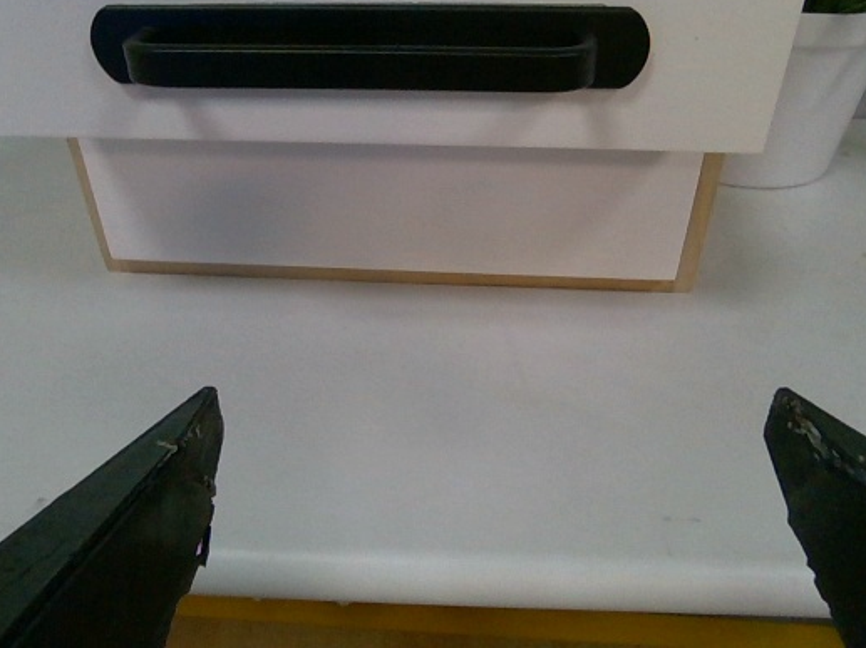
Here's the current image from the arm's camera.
Relative to my fingertips, how far to the side is the drawer at <365, 123>? Give it in cm.
Answer: 3.3 cm to the left or so.
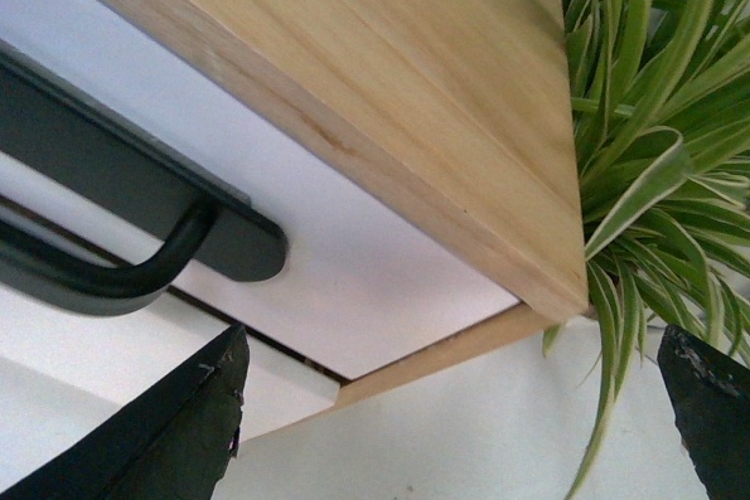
Relative to my fingertips, how far to the side is the bar handle at <120, 187>? Give it in cm.
Answer: 7.2 cm to the left or so.
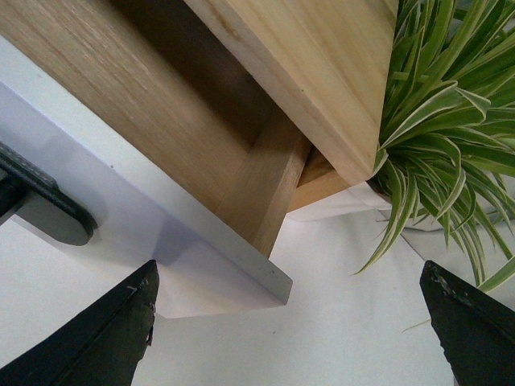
Relative to my fingertips, how far to the side is the striped green plant at <451, 121>? Give it in cm.
Answer: 13.5 cm to the right or so.
